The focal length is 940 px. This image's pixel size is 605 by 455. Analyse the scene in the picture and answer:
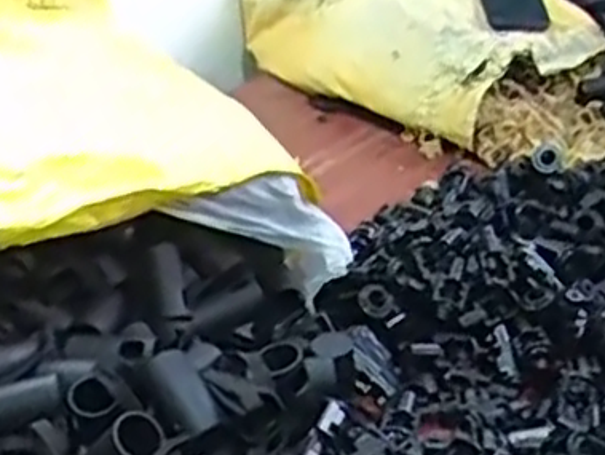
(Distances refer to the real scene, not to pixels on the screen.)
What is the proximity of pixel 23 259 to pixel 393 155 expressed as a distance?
581 millimetres

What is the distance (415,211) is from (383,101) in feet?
0.765

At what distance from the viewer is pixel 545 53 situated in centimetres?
114.3

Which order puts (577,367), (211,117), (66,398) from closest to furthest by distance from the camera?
(66,398) → (577,367) → (211,117)

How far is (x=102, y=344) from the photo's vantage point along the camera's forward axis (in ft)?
2.112

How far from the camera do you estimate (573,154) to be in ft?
3.354

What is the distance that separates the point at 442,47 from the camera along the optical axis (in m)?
1.057

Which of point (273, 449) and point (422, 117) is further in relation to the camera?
point (422, 117)

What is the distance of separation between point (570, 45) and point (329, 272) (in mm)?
563

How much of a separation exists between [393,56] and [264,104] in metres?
0.210

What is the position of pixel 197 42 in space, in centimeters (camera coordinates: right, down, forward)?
(-24.6, -43.3, 222.9)

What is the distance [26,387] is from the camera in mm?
586

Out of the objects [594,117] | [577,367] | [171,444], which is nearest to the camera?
[171,444]

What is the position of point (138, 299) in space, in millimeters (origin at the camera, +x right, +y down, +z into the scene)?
(-126, 55, 726)

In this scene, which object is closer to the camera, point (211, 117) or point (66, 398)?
point (66, 398)

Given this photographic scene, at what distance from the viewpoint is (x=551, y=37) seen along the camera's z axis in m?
1.144

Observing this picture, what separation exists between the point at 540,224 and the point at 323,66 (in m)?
0.513

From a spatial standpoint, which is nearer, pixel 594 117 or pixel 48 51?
pixel 48 51

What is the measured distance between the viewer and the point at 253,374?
0.601 metres

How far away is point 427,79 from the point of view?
105.6cm

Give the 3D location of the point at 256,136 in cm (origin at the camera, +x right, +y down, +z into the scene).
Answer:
(-4.0, -7.9, 82.5)

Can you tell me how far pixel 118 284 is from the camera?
2.380ft

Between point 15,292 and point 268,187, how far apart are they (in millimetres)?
205
